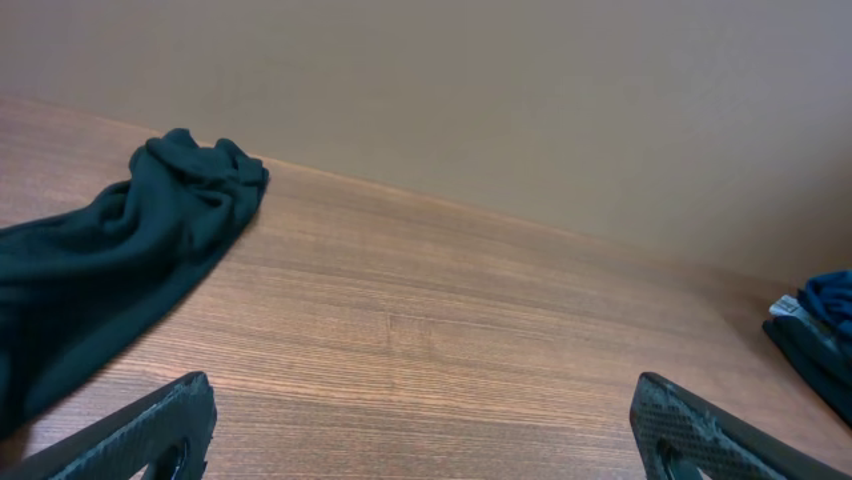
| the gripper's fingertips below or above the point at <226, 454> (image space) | above |
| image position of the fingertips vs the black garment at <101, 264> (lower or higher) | lower |
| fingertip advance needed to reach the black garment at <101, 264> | 0.169 m |
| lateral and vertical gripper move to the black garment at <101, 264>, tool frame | left: 0.208 m; down: 0.062 m |
